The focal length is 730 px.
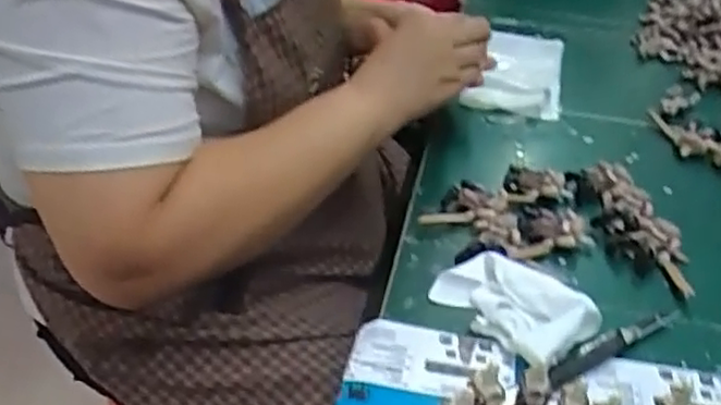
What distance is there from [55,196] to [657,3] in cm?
80.3

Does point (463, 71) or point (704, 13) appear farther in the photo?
point (704, 13)

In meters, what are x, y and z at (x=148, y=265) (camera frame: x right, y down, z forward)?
(-0.149, 0.045, 0.528)

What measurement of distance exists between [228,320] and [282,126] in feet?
0.620

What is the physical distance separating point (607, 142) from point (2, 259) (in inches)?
56.77

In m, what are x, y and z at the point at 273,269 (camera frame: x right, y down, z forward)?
(-0.081, 0.064, 0.700)

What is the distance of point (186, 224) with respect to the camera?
1.738 feet

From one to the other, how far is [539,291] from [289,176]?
0.205 meters

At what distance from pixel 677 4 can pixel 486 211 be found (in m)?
0.548

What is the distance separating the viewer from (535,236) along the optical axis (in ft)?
1.849

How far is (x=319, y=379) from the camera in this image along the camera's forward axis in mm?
630

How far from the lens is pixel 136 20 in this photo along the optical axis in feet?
1.668

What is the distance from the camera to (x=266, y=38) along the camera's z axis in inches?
24.43

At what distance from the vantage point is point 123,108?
0.509 m

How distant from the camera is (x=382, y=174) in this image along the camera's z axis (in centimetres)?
86.2

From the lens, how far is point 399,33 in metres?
0.652

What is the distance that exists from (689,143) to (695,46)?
0.243 m

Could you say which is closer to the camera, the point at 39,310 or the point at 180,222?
the point at 180,222

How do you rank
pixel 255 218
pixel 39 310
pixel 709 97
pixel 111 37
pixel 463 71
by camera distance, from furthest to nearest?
pixel 709 97
pixel 39 310
pixel 463 71
pixel 255 218
pixel 111 37

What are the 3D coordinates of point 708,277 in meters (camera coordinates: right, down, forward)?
(0.270, 0.057, 0.545)

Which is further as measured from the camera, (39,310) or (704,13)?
(704,13)

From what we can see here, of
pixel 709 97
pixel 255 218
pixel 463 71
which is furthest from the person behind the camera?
pixel 709 97

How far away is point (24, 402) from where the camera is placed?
4.802 ft
